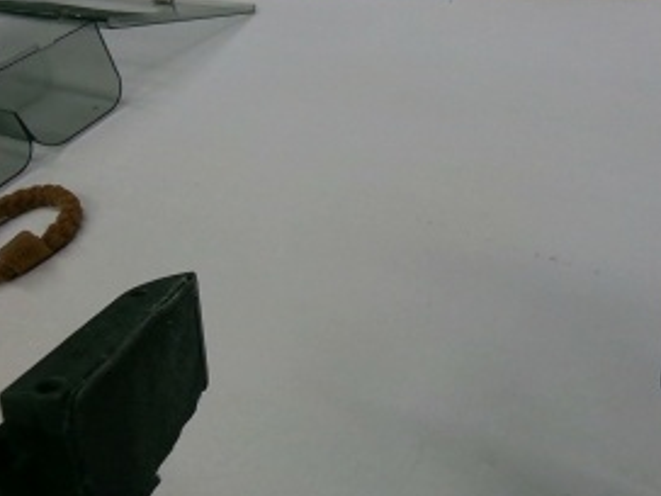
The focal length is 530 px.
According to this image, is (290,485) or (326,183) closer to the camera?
(290,485)

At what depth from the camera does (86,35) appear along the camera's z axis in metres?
0.279

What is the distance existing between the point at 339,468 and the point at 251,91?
221mm

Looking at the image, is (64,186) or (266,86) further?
(266,86)

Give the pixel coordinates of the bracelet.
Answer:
(10, 234)

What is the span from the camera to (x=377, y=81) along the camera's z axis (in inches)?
11.17

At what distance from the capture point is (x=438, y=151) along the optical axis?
229mm

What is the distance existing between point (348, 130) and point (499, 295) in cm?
12.1

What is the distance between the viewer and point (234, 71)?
0.318 metres

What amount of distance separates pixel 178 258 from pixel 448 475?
12.9cm

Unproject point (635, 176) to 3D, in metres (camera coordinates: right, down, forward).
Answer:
(0.119, -0.028, 0.196)

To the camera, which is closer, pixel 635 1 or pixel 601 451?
pixel 601 451

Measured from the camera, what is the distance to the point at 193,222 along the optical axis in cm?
22.3

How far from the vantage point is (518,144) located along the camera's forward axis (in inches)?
8.78

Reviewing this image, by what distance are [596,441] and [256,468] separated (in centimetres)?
8.9

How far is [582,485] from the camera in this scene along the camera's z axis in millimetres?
121

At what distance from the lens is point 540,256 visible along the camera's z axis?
0.176 m

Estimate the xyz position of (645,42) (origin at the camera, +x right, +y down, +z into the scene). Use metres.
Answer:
(0.169, -0.111, 0.269)
